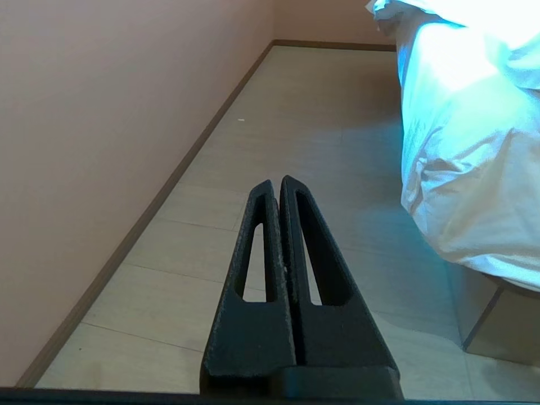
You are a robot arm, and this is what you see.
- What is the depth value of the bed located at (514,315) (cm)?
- 69.1 cm
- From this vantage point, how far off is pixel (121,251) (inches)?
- 36.8 in
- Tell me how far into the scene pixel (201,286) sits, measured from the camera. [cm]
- 90.4 cm
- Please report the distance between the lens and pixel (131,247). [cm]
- 98.5 cm
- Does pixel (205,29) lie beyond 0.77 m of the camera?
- Yes
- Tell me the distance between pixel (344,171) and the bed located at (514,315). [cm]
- 72.7 cm
